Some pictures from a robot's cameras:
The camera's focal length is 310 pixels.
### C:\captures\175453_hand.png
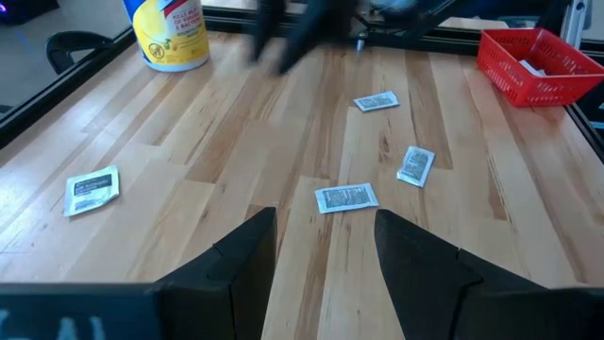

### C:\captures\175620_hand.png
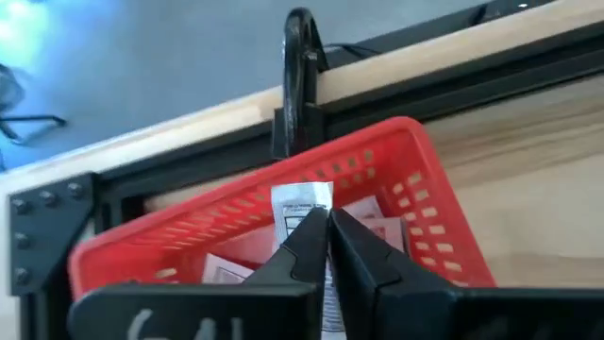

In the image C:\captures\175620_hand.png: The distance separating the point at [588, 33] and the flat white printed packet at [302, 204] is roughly 154 millimeters.
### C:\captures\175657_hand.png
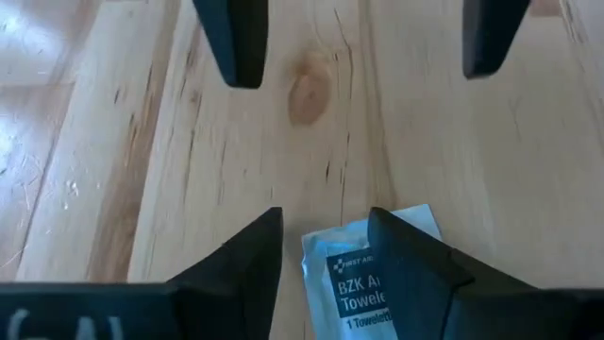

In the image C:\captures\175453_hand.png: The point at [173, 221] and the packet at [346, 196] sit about 177 millimeters from each other.
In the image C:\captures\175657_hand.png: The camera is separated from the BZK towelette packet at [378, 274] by 97 millimeters.
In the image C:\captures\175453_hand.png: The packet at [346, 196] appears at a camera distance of 325 millimeters.
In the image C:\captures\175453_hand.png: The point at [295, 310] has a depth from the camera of 245 millimeters.
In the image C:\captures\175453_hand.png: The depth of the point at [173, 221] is 300 millimeters.
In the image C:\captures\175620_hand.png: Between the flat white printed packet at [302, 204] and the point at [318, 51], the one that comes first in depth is the flat white printed packet at [302, 204].
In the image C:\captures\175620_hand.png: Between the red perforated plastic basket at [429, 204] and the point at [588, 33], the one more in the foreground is the red perforated plastic basket at [429, 204].
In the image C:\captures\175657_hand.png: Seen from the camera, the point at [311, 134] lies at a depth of 113 millimeters.
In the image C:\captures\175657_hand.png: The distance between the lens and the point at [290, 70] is 122 millimeters.
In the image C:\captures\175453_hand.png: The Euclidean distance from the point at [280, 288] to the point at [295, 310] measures 22 millimeters.
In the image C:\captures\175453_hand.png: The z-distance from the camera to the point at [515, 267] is 273 millimeters.
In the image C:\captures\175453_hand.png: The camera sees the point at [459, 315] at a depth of 61 millimeters.
